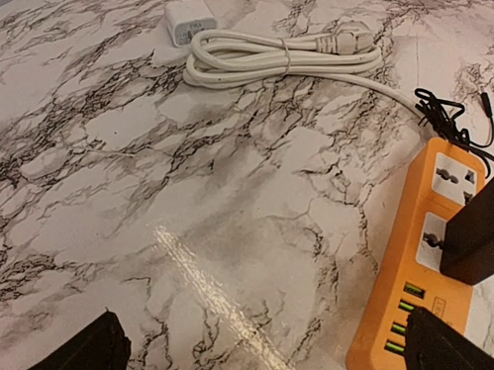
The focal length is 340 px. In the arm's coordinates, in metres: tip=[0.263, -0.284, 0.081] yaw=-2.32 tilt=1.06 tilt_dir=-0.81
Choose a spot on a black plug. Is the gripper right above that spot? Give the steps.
Black plug: pixel (489, 232)
Going straight down, the gripper lands at: (250, 348)
Gap right in the picture ~ 0.099 m
Gap up in the picture ~ 0.033 m
Picture right, in the arm's axes = (cos(yaw), sin(yaw)) = (cos(-2.32), sin(-2.32)) = (-0.681, -0.732)
Picture up, in the arm's axes = (-sin(yaw), cos(yaw)) = (0.732, -0.681)
Move = gap right * picture right + gap up * picture up = 0.099 * (-0.681, -0.732) + 0.033 * (0.732, -0.681) = (-0.043, -0.095) m
Goal = tip + move = (0.263, -0.284) + (-0.043, -0.095) = (0.220, -0.379) m
Distance to move = sqrt((-0.043)**2 + (-0.095)**2) = 0.104 m
Lined up (within 0.02 m)? 0.104 >= 0.02, so no
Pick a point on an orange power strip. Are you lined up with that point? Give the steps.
Orange power strip: pixel (445, 175)
Going straight down, the gripper lands at: (250, 348)
Gap right in the picture ~ 0.121 m
Gap up in the picture ~ 0.092 m
Picture right, in the arm's axes = (cos(yaw), sin(yaw)) = (cos(-2.32), sin(-2.32)) = (-0.681, -0.732)
Picture up, in the arm's axes = (-sin(yaw), cos(yaw)) = (0.732, -0.681)
Move = gap right * picture right + gap up * picture up = 0.121 * (-0.681, -0.732) + 0.092 * (0.732, -0.681) = (-0.015, -0.151) m
Goal = tip + move = (0.263, -0.284) + (-0.015, -0.151) = (0.248, -0.435) m
Distance to move = sqrt((-0.015)**2 + (-0.151)**2) = 0.152 m
Lined up (within 0.02 m)? 0.152 >= 0.02, so no
